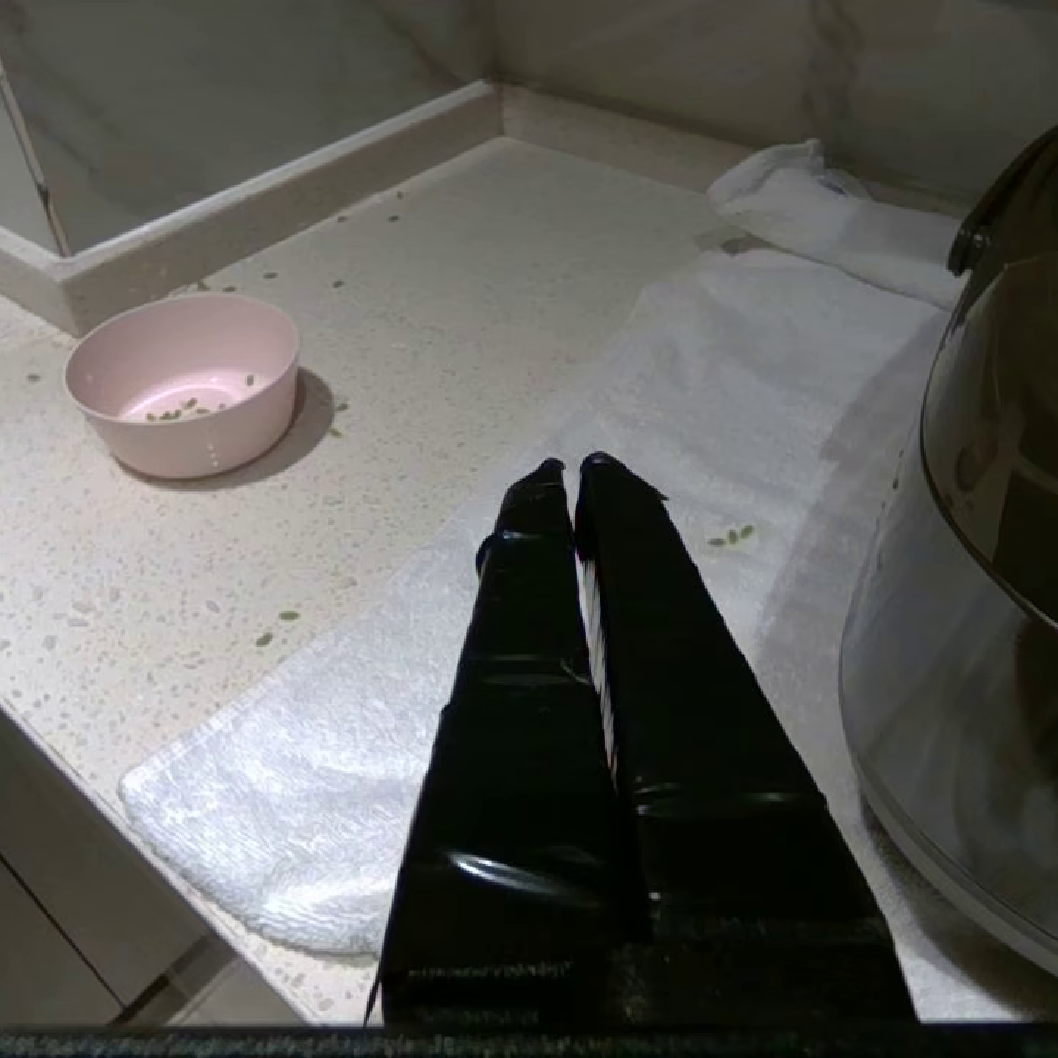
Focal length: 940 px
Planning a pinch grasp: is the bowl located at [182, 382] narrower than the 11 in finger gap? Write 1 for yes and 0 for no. 1
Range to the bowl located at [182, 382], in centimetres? 53.6 cm.
